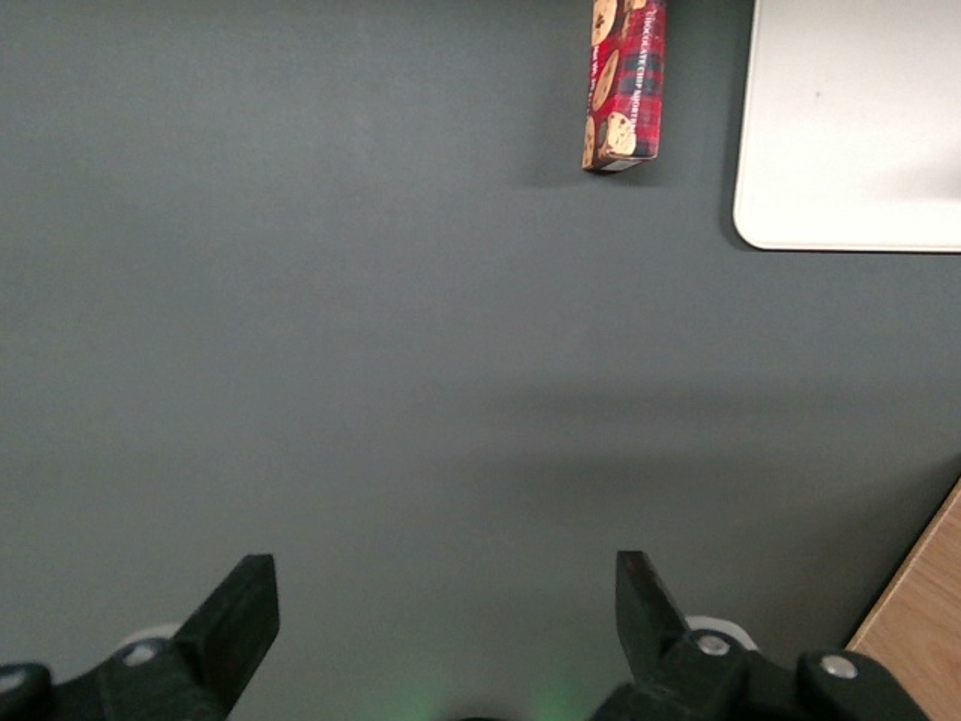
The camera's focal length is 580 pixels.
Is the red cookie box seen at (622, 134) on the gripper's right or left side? Right.
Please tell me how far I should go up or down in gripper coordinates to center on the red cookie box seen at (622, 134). Up: 18.3 cm.
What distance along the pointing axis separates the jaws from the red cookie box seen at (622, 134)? About 32.2 cm.
